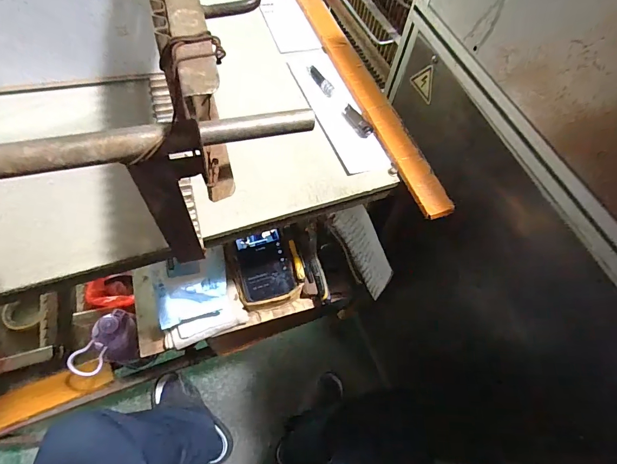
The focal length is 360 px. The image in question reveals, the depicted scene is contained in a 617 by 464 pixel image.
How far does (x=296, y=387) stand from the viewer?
1.069 meters

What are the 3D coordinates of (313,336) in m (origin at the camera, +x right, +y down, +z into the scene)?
(0.016, 0.323, 1.115)

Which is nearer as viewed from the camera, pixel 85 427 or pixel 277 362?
pixel 85 427

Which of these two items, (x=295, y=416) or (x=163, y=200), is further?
(x=295, y=416)

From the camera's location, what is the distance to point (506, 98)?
363mm

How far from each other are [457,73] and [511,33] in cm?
8.2

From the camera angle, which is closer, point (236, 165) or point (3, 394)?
point (236, 165)

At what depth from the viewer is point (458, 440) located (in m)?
0.662

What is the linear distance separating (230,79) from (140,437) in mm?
589

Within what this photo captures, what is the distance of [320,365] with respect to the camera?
108.8 centimetres

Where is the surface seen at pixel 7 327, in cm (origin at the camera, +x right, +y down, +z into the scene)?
(-64.7, 20.4, 77.2)

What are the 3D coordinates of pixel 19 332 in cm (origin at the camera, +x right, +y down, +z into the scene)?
(-63.4, 21.9, 78.7)

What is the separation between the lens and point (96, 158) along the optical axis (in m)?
0.174

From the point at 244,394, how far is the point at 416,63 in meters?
0.957

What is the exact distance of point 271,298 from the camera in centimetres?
55.5

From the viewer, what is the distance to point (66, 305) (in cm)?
75.4

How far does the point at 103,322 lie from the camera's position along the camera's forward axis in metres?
0.624

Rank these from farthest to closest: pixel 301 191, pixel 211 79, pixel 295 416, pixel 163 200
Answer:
pixel 295 416
pixel 301 191
pixel 163 200
pixel 211 79

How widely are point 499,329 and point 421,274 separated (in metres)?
0.210

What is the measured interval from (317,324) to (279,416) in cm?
27.7

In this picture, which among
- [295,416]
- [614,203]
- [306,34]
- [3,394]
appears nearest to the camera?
[614,203]

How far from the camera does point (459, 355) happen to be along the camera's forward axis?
0.698m

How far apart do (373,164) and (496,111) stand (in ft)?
0.454
